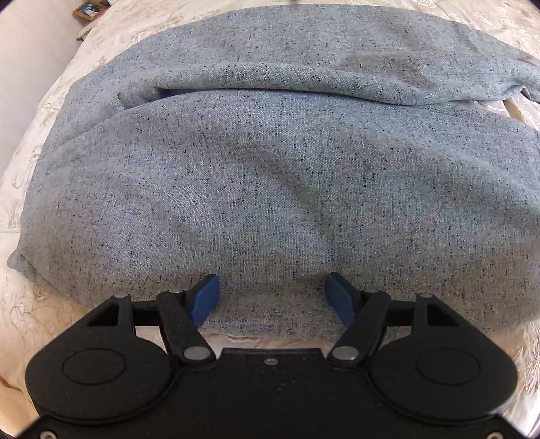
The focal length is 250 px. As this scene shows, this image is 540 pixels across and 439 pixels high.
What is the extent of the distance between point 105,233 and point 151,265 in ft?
0.182

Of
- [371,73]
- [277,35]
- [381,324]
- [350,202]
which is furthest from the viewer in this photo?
[277,35]

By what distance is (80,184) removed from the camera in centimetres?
18.9

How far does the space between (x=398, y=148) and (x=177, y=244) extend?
159mm

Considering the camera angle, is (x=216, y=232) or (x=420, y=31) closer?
(x=216, y=232)

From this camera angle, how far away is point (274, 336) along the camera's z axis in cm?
13.6

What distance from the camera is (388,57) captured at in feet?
0.621

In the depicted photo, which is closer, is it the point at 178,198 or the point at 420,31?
the point at 178,198

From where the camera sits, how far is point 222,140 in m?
0.170

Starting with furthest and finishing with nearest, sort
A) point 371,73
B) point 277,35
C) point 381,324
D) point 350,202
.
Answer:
point 277,35 → point 371,73 → point 350,202 → point 381,324

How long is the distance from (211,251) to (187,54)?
0.840 feet

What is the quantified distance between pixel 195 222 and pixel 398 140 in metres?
0.145

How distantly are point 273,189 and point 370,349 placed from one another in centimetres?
11.6

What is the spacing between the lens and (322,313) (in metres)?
0.135

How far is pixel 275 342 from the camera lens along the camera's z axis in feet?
0.443

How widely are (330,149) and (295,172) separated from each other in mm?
28

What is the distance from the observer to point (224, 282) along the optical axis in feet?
0.486

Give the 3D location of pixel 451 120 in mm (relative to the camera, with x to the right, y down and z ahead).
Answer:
(151, -86, 163)

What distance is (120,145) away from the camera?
0.191 m

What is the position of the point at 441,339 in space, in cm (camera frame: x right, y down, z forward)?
(5.2, 3.7, 5.9)

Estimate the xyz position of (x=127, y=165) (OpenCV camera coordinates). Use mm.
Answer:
(-123, -47, 183)

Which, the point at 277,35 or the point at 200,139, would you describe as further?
the point at 277,35

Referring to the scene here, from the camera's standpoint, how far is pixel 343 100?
0.580ft
